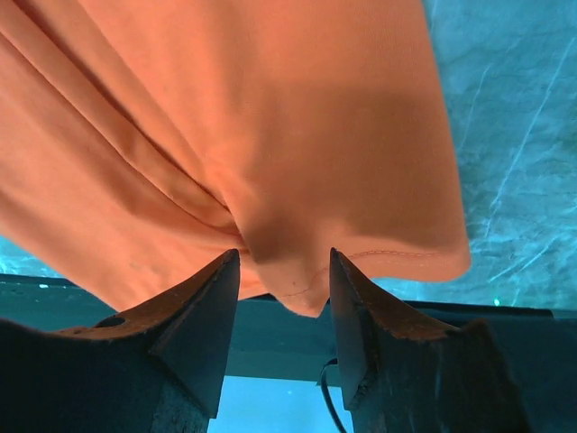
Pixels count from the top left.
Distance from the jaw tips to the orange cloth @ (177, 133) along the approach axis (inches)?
1.2 in
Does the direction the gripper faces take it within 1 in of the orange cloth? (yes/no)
no
